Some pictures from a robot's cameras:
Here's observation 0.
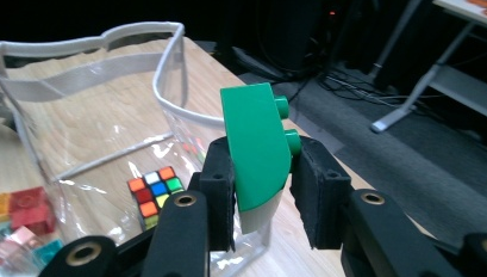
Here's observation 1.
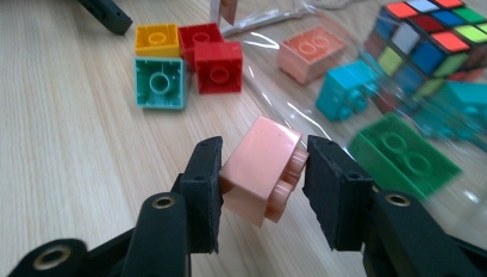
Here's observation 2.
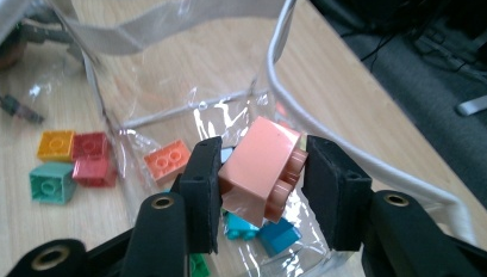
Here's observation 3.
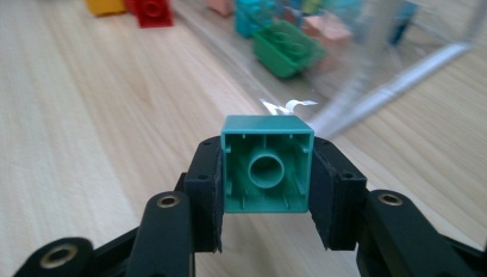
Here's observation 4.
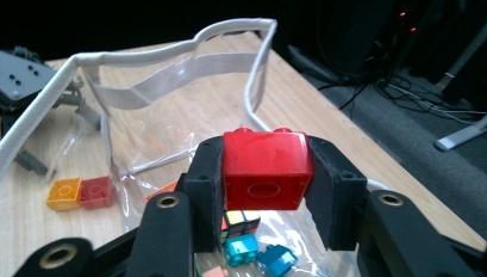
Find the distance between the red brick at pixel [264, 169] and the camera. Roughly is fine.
9cm.
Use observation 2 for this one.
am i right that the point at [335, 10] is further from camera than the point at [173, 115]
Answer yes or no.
Yes.
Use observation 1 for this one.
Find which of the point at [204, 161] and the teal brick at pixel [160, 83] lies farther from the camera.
The teal brick at pixel [160, 83].
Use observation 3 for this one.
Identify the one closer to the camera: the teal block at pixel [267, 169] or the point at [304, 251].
The teal block at pixel [267, 169].
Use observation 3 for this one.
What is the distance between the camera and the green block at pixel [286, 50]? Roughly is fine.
19cm.
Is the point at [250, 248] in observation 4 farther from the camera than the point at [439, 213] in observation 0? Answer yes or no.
No.
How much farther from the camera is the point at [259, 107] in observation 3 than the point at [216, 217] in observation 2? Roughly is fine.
11cm.
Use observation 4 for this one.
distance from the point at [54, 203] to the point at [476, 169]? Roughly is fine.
184cm.
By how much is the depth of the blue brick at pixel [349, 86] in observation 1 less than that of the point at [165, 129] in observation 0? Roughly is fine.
29cm.
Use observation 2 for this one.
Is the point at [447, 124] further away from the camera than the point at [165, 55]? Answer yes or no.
Yes.
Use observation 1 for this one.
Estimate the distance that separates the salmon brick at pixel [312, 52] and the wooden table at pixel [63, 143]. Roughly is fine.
18cm.
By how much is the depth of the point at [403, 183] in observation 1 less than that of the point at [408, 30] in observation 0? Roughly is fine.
158cm.
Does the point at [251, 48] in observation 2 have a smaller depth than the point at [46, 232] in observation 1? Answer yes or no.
No.
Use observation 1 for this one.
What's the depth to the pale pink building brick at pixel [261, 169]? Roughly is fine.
8cm.
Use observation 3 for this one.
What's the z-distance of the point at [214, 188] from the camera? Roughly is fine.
7cm.
